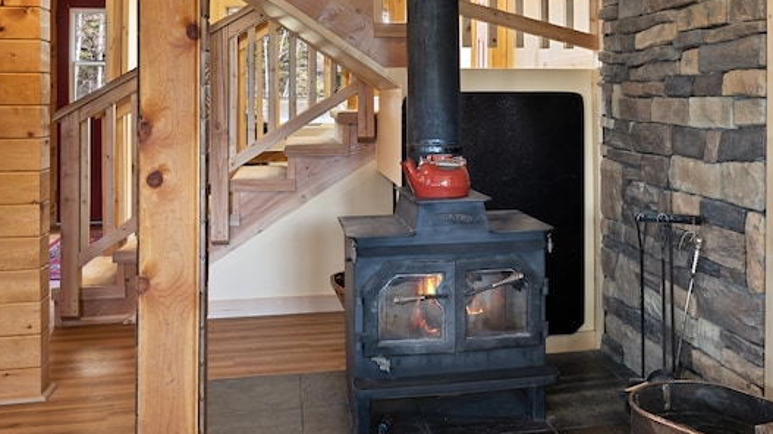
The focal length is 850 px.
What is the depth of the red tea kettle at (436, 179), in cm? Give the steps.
Edges: (405, 176), (469, 176)
Real size ≈ 24.5 cm
Apparent size = 469 - 405 = 64 px
Distance from the camera = focal length * real size / apparent size = 850 * 24.5 / 64 = 325.4 cm
